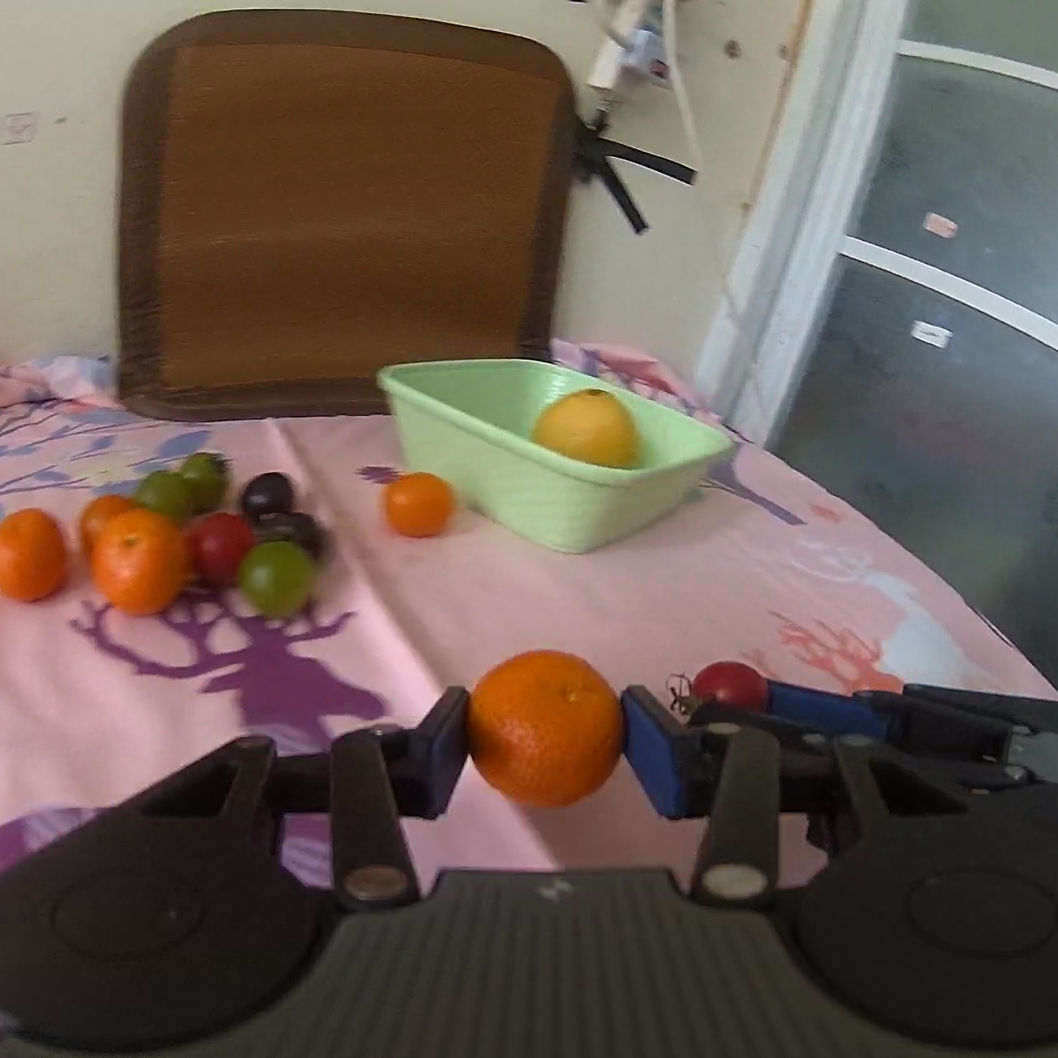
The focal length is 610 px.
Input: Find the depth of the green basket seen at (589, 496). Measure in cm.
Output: The camera is 27.5 cm from the green basket seen at (589, 496).
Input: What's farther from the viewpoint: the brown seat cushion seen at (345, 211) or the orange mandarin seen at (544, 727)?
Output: It would be the brown seat cushion.
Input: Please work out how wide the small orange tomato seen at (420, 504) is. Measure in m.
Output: 0.036 m
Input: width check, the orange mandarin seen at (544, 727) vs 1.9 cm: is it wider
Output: yes
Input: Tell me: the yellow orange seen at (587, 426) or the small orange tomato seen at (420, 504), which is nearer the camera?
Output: That would be the small orange tomato.
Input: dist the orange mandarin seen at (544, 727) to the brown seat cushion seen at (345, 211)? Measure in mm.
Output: That's roughly 448 mm.
